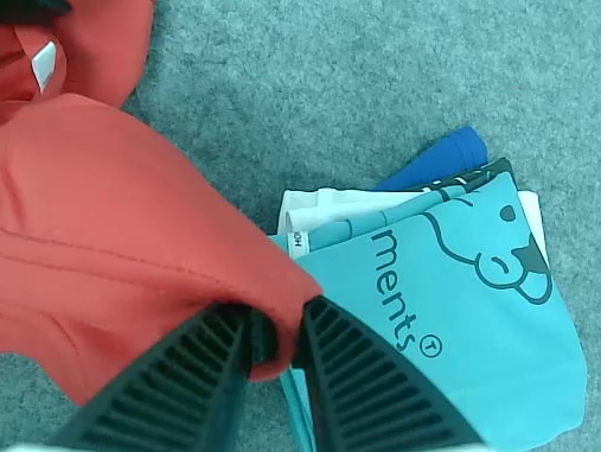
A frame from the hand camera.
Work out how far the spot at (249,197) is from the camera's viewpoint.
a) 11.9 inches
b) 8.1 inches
a)

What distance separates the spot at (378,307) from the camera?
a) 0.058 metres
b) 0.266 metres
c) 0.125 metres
b)

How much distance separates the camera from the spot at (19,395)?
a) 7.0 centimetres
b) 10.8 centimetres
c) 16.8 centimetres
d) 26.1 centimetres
d)

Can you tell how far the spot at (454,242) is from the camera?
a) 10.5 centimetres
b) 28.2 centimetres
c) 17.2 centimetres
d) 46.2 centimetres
b)

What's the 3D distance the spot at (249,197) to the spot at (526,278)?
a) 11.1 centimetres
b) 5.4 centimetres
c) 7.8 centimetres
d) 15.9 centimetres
d)

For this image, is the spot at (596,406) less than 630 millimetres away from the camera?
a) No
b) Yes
b)

